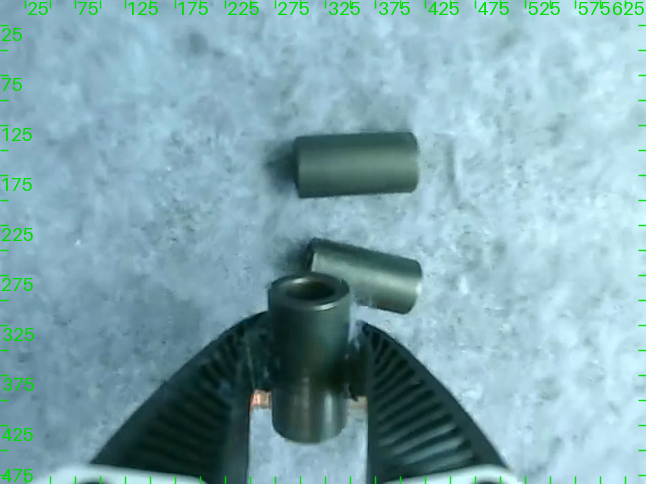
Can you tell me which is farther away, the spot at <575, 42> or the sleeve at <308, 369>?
The spot at <575, 42>

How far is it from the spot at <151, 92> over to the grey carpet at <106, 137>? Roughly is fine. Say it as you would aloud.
Two centimetres

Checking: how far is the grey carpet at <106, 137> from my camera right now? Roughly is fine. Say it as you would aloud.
Fourteen centimetres

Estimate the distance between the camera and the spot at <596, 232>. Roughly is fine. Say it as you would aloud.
Seventeen centimetres

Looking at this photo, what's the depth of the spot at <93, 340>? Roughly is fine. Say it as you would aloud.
Fifteen centimetres

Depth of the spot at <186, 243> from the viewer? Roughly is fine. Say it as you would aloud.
Fifteen centimetres

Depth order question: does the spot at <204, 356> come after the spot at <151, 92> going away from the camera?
No

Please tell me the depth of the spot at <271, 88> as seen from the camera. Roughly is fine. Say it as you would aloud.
Fourteen centimetres

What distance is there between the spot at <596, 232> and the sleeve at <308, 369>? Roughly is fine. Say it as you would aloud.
Twelve centimetres

